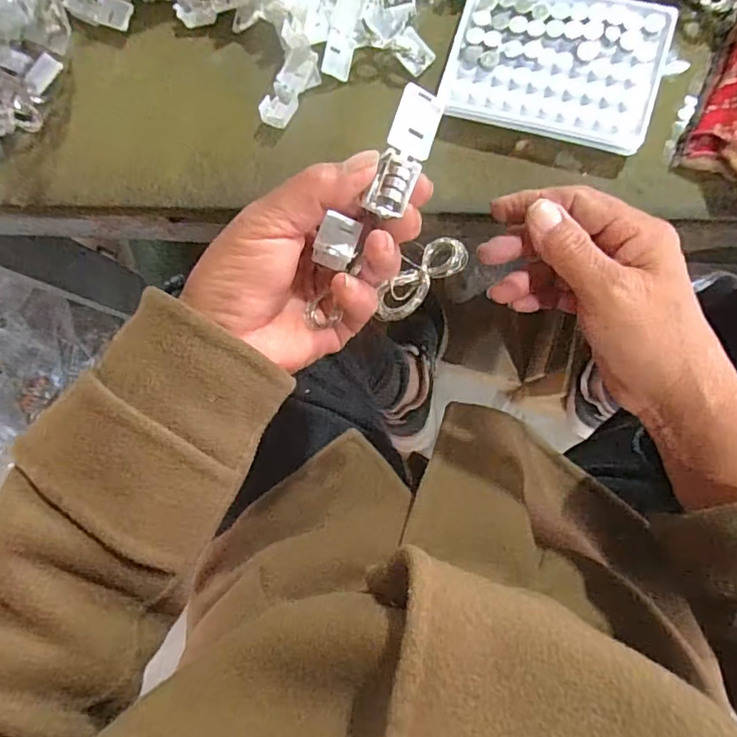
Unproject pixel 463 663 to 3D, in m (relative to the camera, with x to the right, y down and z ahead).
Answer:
(0.030, 0.093, 0.164)

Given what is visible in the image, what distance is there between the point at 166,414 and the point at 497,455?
23.4 centimetres

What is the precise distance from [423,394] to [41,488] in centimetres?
56.6

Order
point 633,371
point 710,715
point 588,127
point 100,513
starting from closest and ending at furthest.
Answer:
point 710,715 < point 100,513 < point 633,371 < point 588,127

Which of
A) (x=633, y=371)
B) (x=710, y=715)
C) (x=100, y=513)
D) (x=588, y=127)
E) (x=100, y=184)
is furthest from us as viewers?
(x=100, y=184)

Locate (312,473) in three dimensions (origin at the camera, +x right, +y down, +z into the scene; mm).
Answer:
(-44, 81, 403)

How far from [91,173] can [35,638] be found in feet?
0.994

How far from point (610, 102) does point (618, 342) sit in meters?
0.177

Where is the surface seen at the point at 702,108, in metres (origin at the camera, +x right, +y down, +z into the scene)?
(0.207, -0.161, 0.321)

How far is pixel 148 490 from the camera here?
0.219 metres

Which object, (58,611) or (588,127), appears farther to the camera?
(588,127)

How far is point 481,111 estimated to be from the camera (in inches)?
13.17

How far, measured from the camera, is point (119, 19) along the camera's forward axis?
37.4 cm

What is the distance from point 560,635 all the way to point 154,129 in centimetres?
39.2

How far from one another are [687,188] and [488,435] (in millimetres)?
205

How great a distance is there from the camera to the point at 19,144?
0.374 metres

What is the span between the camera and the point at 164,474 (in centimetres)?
22.1

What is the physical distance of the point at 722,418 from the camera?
231 mm

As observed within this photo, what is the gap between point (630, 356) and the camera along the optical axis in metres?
0.242

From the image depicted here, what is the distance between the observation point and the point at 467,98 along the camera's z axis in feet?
1.097

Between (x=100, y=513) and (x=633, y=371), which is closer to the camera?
(x=100, y=513)

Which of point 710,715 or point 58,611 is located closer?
point 710,715

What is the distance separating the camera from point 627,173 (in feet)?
1.088
